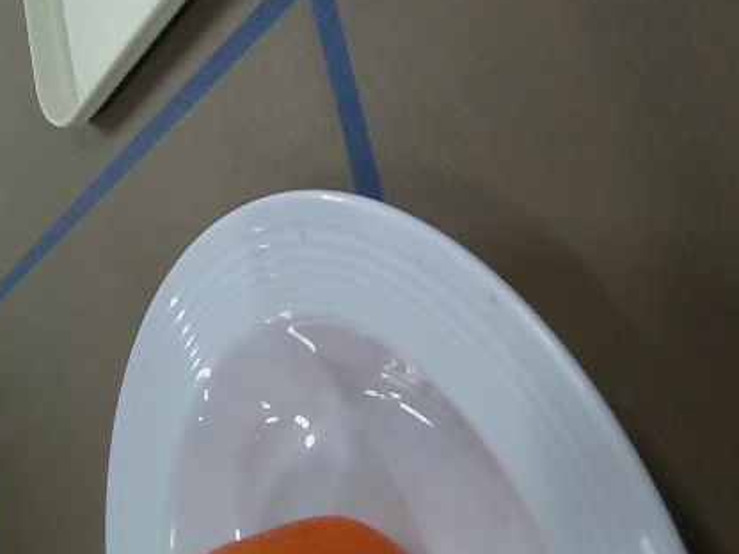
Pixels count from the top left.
[request] Distance of the plate at (x=526, y=368) from the lens (metres)?
[reply] Maybe 0.148 m.
[request] Between pixel (x=27, y=272) and pixel (x=464, y=457), which is at greater depth?
[reply] Pixel (x=27, y=272) is the more distant one.
[request] Give me the direct distance from pixel (x=27, y=272) to pixel (x=361, y=284). [metres]
[reply] Approximately 0.327 m.
[request] Pixel (x=61, y=210) closer than pixel (x=294, y=153)?
[reply] no
[request] How far away from the viewer does pixel (x=427, y=336) sit (metres)?
[reply] Roughly 0.169 m.
